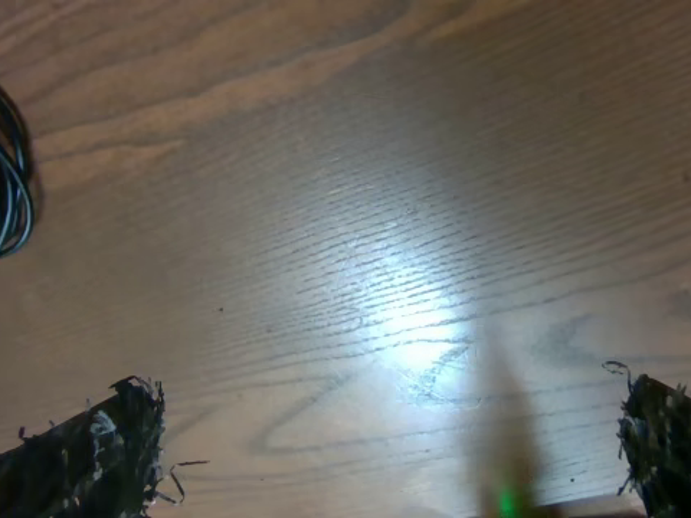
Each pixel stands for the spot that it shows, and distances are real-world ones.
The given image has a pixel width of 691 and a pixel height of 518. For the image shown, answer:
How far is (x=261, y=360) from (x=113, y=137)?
16.7cm

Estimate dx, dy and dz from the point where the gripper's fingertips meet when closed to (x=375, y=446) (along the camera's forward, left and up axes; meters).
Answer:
(0.254, -0.016, -0.106)

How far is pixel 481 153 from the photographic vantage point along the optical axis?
246 mm

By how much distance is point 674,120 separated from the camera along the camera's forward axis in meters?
0.223

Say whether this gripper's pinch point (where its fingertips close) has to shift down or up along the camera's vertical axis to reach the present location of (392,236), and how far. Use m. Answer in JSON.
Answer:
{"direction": "up", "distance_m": 0.048}

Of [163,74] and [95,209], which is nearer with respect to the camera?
[163,74]

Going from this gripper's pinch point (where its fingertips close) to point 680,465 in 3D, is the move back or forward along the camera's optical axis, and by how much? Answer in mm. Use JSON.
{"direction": "back", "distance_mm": 20}

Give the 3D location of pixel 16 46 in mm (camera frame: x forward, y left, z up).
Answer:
(261, 175, 114)

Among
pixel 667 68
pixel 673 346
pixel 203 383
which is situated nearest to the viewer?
pixel 667 68

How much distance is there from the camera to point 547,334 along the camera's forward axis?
287mm

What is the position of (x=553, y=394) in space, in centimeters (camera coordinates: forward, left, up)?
(30.5, -14.1, -9.2)

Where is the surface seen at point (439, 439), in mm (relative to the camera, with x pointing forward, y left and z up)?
(337, -69, -132)

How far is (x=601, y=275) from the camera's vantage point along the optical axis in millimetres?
265

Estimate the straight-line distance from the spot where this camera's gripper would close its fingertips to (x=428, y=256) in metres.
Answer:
0.190

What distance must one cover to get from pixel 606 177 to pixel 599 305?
3.17 inches

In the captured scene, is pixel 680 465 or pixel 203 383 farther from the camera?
pixel 203 383

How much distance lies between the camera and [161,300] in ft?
1.049

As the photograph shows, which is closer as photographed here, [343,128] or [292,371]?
[343,128]

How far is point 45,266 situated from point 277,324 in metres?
0.158

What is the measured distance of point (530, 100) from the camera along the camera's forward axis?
230mm

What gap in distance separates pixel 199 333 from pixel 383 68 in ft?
0.690

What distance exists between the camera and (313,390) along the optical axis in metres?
0.335

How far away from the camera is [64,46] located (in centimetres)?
25.7

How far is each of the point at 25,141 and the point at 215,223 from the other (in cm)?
11.8

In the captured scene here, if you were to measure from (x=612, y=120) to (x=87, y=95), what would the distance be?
28.2 cm

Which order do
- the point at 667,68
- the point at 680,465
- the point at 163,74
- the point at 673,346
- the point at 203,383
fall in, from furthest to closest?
the point at 203,383 → the point at 673,346 → the point at 163,74 → the point at 667,68 → the point at 680,465

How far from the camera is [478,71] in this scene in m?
0.229
